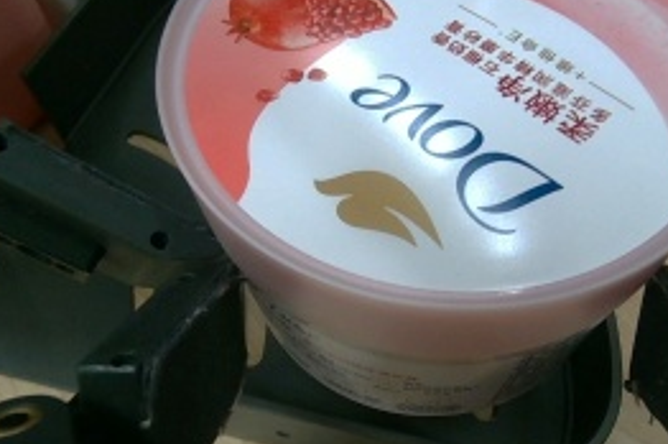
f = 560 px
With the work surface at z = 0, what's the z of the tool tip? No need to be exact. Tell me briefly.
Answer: I'd estimate 8 cm.
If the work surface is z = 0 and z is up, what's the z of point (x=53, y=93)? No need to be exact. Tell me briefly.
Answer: It's 2 cm up.
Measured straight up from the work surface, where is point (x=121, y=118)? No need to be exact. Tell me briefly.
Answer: Its height is 0 cm.
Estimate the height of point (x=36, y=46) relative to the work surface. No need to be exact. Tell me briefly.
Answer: It's 4 cm up.
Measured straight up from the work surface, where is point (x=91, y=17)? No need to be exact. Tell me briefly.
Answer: It's 3 cm up.
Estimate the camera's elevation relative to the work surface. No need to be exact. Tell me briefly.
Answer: The camera is at 18 cm.
